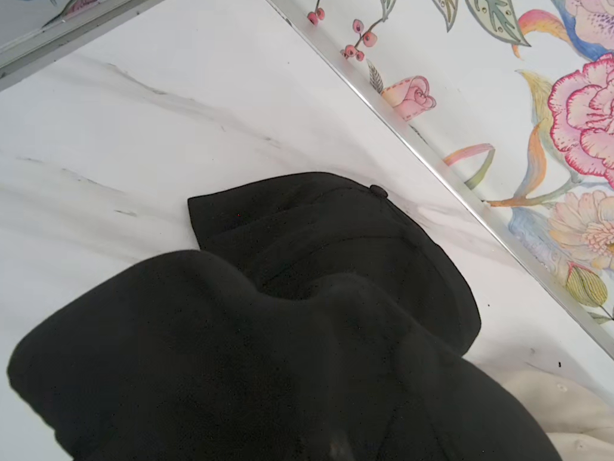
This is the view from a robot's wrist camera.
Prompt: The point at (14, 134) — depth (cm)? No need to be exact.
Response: 30

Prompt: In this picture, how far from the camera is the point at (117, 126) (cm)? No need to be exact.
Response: 33

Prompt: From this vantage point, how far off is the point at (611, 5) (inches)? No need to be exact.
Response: 12

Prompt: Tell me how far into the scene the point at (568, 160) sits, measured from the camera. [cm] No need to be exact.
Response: 41

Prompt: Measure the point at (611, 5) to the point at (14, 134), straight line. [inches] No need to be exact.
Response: 18

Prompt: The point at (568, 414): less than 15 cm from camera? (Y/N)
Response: N

